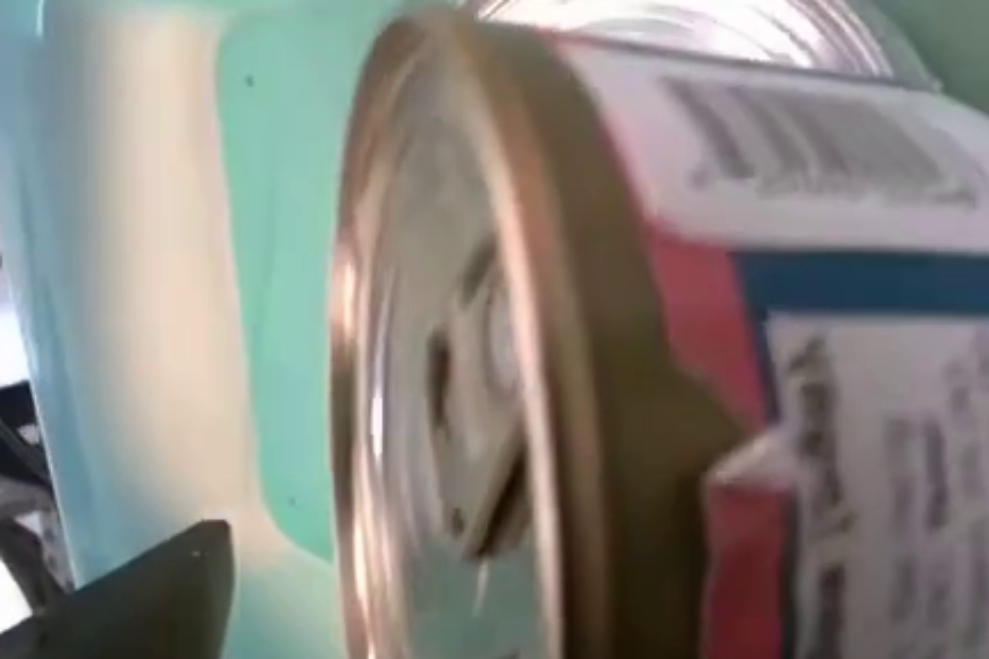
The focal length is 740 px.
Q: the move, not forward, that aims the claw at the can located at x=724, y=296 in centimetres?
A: Go 1.4 cm right and 4.5 cm up.
